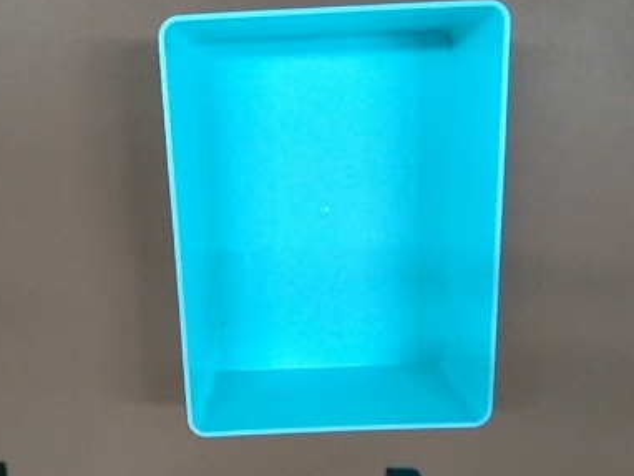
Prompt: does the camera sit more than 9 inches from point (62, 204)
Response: yes

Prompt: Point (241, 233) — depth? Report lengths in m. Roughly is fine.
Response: 0.57 meters

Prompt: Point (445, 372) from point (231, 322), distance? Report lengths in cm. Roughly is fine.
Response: 20 centimeters

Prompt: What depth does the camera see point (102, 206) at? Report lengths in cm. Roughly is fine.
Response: 56 centimeters

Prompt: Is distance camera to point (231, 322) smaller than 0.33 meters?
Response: no

